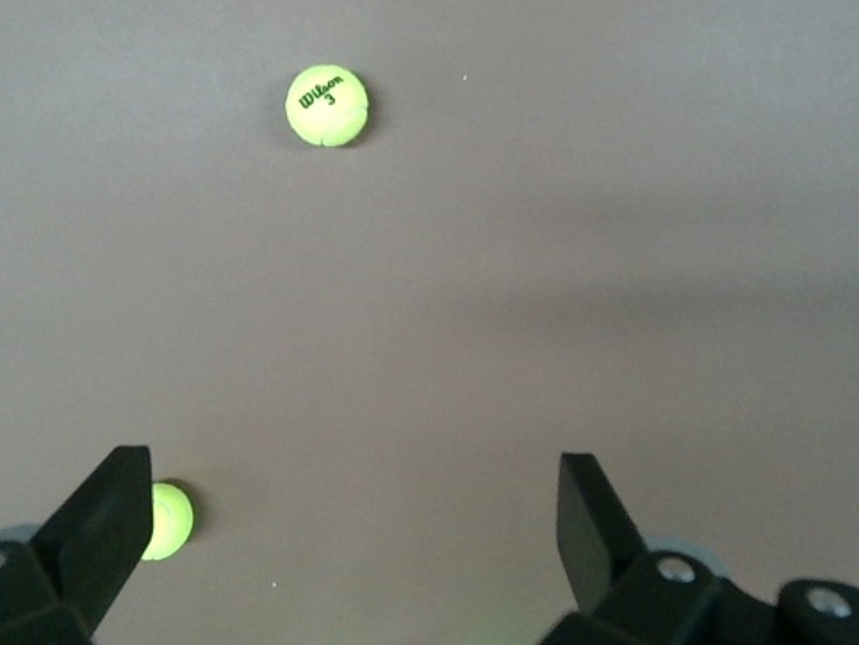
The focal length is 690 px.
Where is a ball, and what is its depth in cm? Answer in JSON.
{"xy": [328, 106], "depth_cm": 55.8}
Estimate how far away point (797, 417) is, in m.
0.654
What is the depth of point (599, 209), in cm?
62.8
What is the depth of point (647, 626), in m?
0.096
